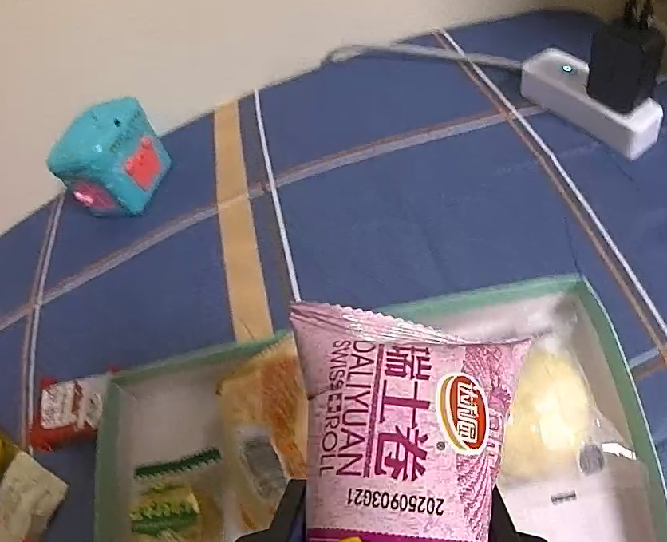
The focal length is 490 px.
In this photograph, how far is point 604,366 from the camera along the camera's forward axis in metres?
0.221

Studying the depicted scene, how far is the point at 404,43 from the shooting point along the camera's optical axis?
1.537 feet

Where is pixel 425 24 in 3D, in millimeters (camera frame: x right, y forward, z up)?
(88, 468, 265)

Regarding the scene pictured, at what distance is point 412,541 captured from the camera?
0.268ft

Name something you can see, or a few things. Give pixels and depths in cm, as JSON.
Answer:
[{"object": "pale yellow bun", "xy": [552, 416], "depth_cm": 18.7}, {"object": "pink Swiss roll packet", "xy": [400, 464], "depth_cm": 9.0}]

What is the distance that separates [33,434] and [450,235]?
1.039ft

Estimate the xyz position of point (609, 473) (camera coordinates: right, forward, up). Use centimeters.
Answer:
(13.3, 19.4, -9.4)

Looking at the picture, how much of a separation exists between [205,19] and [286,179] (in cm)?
19.6

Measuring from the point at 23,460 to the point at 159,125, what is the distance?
34.4 cm

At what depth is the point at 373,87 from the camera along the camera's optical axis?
42.9 centimetres

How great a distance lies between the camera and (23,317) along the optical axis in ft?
1.276

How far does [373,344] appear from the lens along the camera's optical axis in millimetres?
110

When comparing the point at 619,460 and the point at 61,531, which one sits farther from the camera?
the point at 61,531

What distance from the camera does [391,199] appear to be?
0.340 m

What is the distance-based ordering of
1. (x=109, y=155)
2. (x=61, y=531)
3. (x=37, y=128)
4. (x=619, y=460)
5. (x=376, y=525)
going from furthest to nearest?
1. (x=37, y=128)
2. (x=109, y=155)
3. (x=61, y=531)
4. (x=619, y=460)
5. (x=376, y=525)

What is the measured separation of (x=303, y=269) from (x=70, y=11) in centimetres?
34.1

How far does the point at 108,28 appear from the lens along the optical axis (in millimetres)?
391

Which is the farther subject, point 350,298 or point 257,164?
point 257,164
